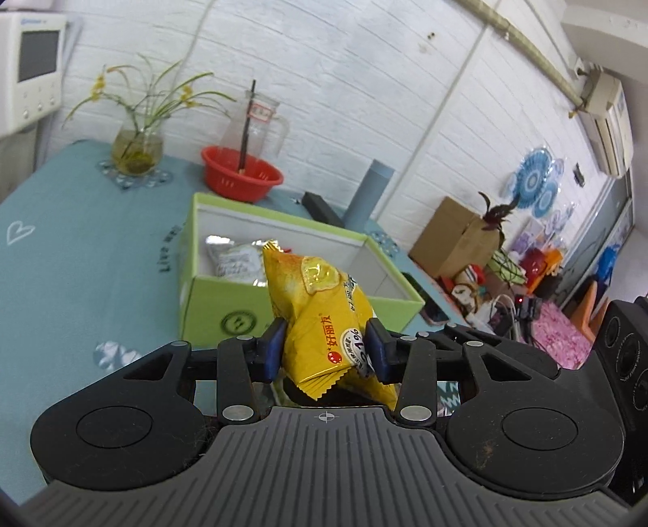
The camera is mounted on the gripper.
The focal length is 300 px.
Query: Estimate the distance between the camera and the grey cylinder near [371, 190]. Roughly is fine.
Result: 705 mm
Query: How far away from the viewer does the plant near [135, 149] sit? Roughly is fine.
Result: 451 mm
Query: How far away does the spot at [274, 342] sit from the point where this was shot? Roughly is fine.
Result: 110 mm
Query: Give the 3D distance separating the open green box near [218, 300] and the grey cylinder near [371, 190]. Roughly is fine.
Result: 536 mm
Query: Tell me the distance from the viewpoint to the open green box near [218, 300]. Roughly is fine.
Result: 243 mm
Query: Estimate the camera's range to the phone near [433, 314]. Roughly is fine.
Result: 557 mm
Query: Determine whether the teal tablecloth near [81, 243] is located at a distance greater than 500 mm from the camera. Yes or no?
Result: no
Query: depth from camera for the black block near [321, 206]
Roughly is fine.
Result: 707 mm
